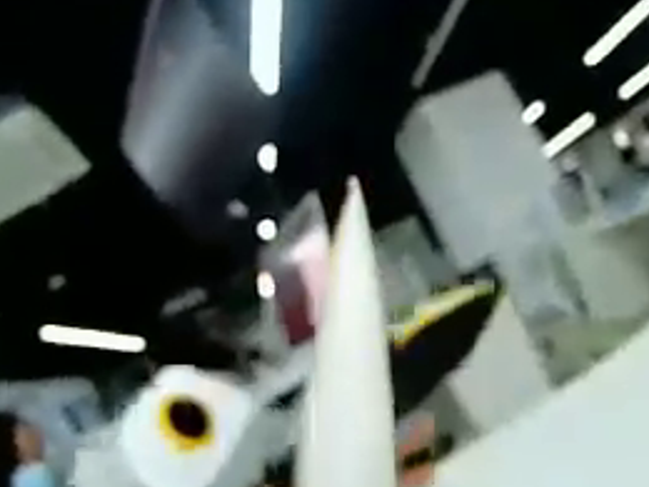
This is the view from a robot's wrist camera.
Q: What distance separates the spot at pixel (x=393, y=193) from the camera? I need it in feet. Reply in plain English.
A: The estimated depth of the spot at pixel (x=393, y=193) from the camera is 18.2 feet.
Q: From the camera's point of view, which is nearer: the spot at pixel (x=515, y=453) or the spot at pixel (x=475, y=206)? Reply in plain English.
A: Of the spot at pixel (x=515, y=453) and the spot at pixel (x=475, y=206), the shallower in depth is the spot at pixel (x=515, y=453).
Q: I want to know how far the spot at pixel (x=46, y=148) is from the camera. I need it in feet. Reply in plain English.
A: By my estimate, the spot at pixel (x=46, y=148) is 8.9 feet from the camera.
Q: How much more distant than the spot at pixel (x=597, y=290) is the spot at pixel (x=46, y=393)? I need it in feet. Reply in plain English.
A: Subtracting the depth of the spot at pixel (x=597, y=290) from that of the spot at pixel (x=46, y=393) gives 7.3 feet.
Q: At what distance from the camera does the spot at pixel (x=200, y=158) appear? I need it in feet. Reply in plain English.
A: From the lens, the spot at pixel (x=200, y=158) is about 3.4 feet away.
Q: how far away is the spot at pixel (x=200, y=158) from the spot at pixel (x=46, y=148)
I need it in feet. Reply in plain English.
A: The spot at pixel (x=46, y=148) and the spot at pixel (x=200, y=158) sit about 7.1 feet from each other.
